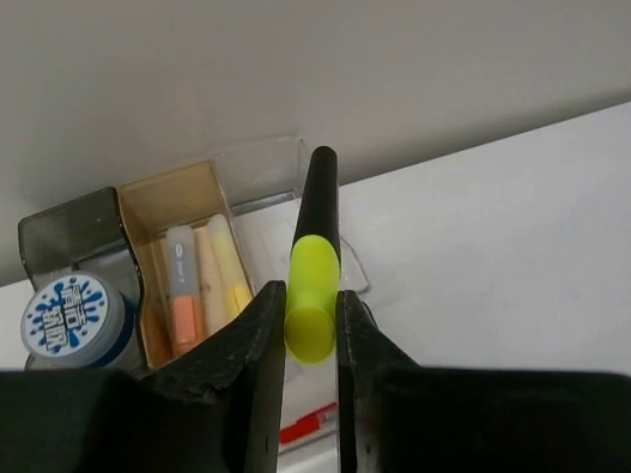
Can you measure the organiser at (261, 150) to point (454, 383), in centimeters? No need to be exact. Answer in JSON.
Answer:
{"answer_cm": 39}
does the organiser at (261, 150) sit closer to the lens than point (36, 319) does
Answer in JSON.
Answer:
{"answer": false}
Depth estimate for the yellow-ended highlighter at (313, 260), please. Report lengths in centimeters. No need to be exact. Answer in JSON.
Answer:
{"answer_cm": 14}
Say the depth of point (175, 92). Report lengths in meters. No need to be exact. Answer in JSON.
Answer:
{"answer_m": 0.33}
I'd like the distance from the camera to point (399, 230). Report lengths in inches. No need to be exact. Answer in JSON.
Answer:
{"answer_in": 17}
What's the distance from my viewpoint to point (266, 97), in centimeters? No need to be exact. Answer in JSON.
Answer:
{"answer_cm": 36}
